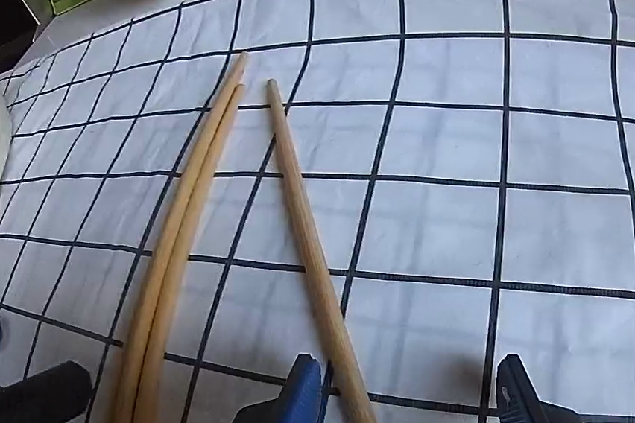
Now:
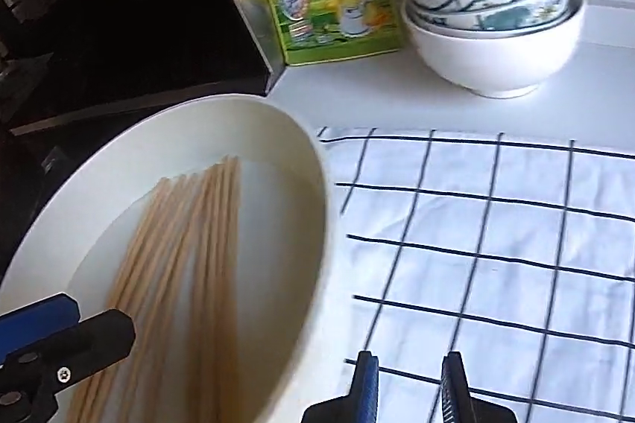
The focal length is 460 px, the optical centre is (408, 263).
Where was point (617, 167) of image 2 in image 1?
[216, 9]
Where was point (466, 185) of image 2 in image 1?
[101, 67]
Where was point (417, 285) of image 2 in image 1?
[42, 160]
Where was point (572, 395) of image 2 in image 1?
[103, 232]
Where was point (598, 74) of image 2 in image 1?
out of view
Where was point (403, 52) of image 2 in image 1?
out of view
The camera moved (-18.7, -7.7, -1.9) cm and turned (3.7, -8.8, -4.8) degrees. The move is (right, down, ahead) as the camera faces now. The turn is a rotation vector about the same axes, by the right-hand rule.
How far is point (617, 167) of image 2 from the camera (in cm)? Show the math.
Same point in image 1: (216, 9)
Lens distortion: too large to triangulate
Estimated depth ≈ 25.2 cm
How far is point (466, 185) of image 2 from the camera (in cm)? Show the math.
Same point in image 1: (101, 67)
Lens distortion: too large to triangulate
Estimated depth ≈ 28.3 cm
